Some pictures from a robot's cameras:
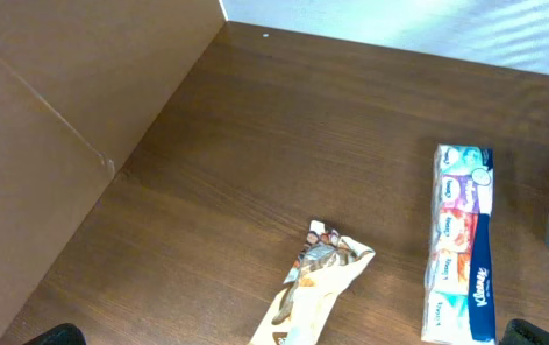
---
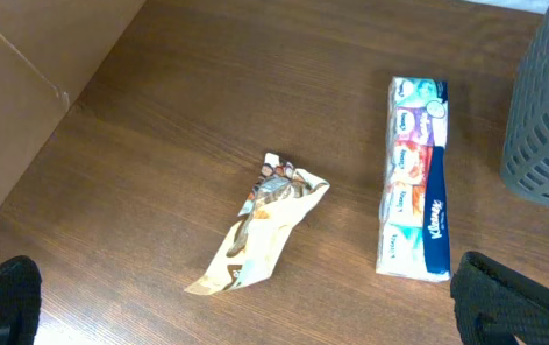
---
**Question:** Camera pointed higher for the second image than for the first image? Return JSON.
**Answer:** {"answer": "no"}

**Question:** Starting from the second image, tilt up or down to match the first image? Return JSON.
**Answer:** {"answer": "up"}

